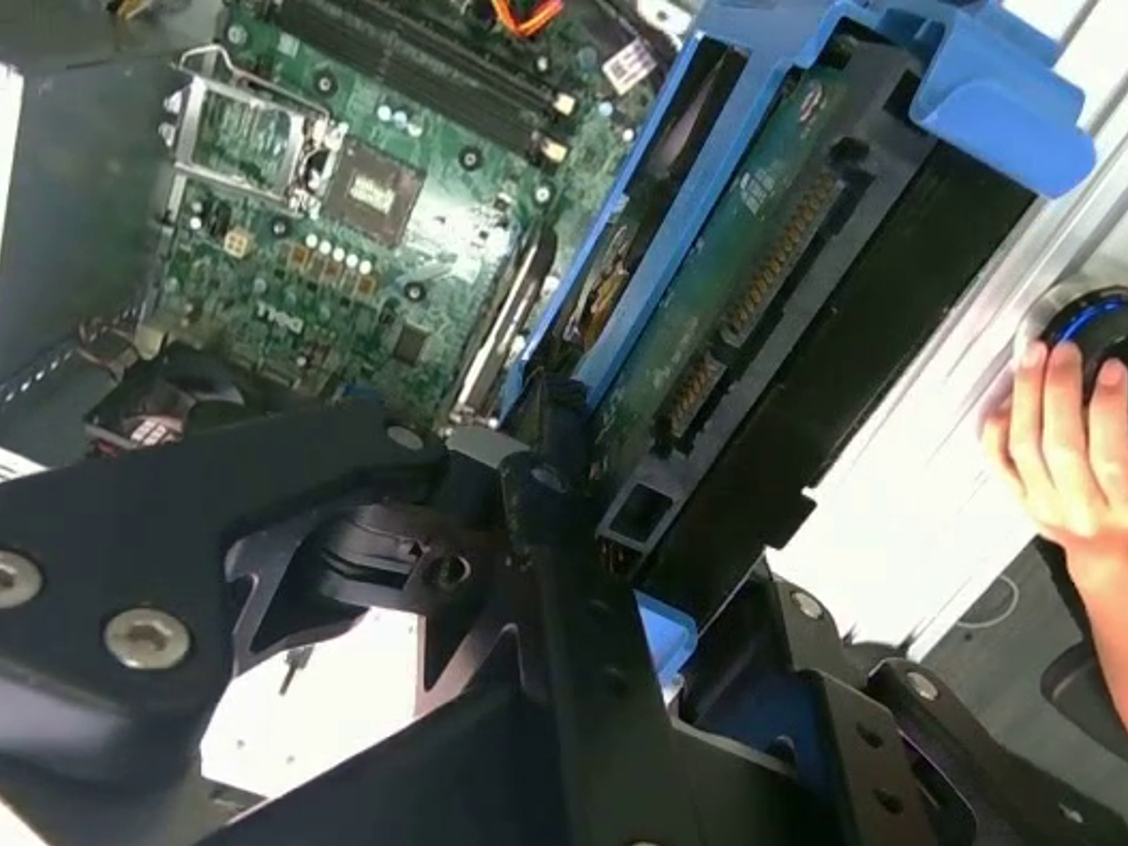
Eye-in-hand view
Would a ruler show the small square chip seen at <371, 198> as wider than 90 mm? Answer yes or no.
No.

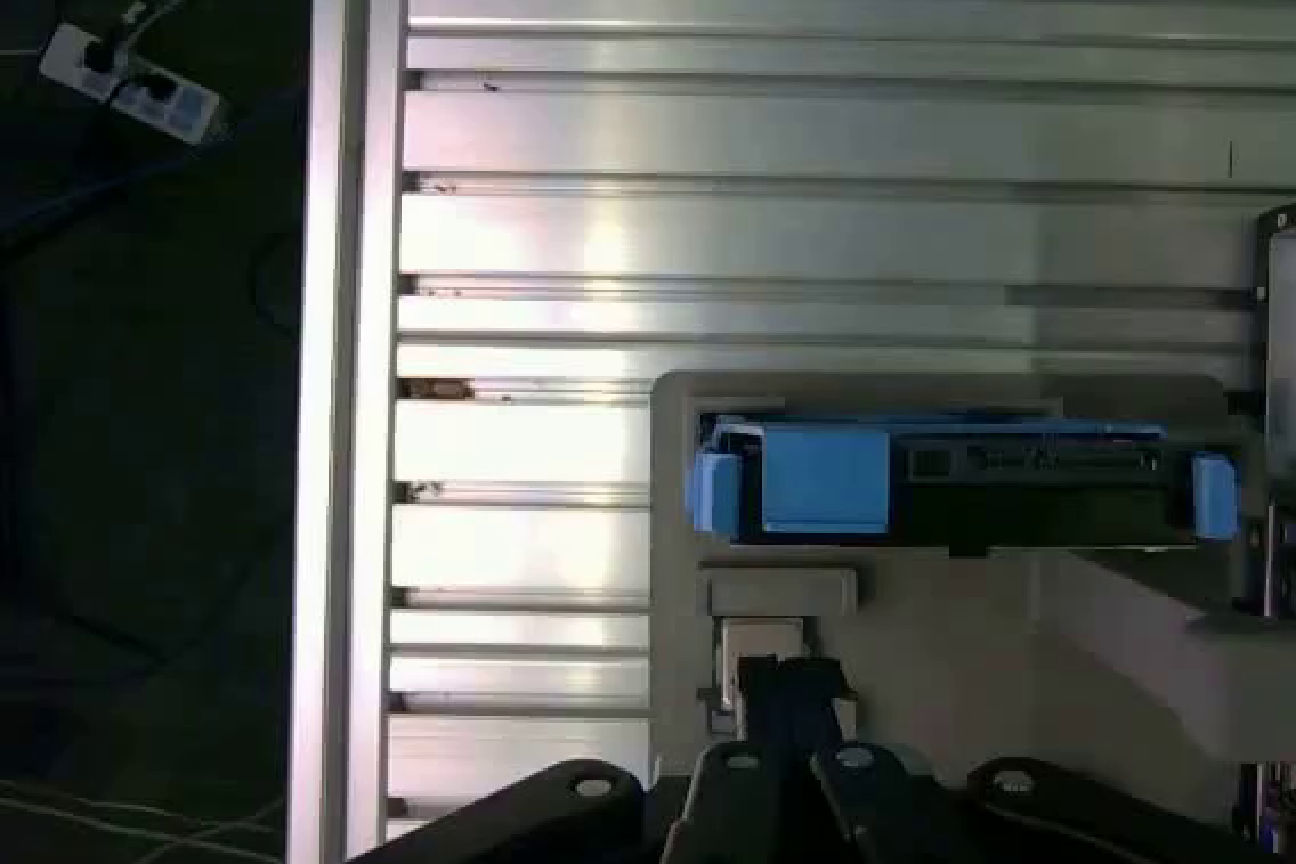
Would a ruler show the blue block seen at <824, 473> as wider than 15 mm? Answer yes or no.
Yes.

